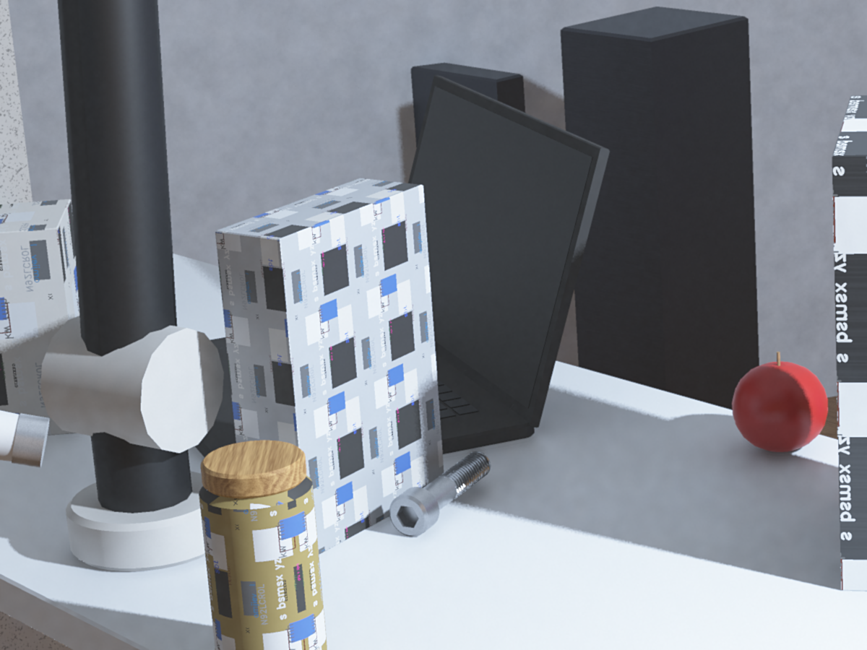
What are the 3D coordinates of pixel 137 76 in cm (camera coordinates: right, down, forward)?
(-19.4, -16.3, 155.8)

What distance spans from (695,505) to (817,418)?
5.13 inches

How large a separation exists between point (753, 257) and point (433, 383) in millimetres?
1726

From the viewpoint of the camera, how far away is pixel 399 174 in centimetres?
412.6

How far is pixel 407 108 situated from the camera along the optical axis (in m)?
4.099

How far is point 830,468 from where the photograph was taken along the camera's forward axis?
171.4 centimetres

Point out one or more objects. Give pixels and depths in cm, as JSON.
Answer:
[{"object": "jar", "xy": [261, 548], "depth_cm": 140.4}]

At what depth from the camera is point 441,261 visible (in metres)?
2.019

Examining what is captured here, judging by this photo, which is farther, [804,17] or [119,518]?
[804,17]

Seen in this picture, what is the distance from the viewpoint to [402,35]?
13.326 feet

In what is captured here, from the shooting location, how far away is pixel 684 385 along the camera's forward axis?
3320 mm

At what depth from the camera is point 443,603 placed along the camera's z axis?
60.27 inches

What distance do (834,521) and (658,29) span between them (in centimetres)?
168.3

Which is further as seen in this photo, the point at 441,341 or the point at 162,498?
the point at 441,341

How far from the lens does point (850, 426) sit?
147.2 centimetres

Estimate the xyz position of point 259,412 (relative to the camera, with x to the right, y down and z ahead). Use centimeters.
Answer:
(-11.8, 5.9, 160.5)

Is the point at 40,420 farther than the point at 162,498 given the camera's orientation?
No

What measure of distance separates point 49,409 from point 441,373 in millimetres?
417
